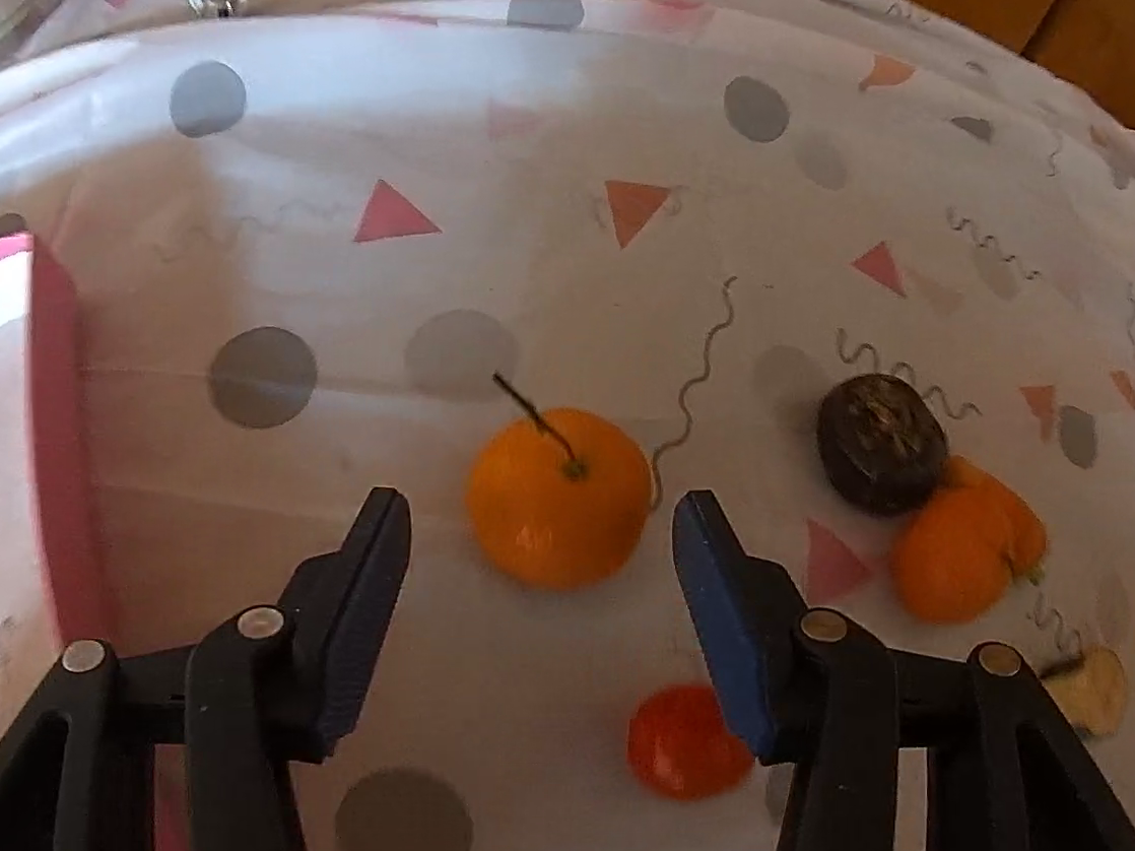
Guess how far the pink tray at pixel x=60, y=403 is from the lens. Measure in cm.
12.6 centimeters
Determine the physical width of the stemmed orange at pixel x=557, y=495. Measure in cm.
4.0 centimeters
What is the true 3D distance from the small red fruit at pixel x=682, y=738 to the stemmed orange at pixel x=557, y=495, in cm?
5.9 centimeters
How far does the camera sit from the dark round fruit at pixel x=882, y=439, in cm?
15.5 centimeters
